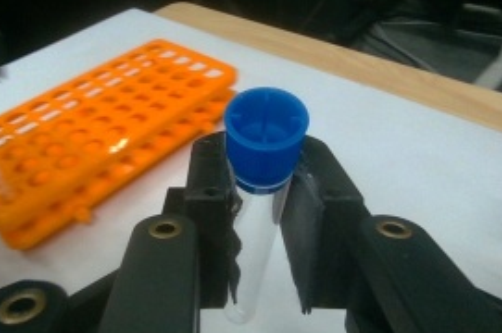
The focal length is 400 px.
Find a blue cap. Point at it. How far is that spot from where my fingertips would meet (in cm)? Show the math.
Where the fingertips would meet: at (247, 169), depth ≈ 11.2 cm
Blue cap: at (267, 117), depth ≈ 7.4 cm
Forward = object depth − fingertip depth = 7.4 − 11.2 = -3.8 cm
Right of the fingertips ≈ 0.1 cm
Down from the fingertips ≈ -1.2 cm
Total distance = √(forward² + right² + down²) = √((-3.8)² + 0.1² + (-1.2)²) = 4.0 cm
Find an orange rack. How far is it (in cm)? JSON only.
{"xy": [76, 141], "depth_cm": 31.7}
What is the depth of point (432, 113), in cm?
37.7
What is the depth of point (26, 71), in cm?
51.4
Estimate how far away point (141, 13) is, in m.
0.625
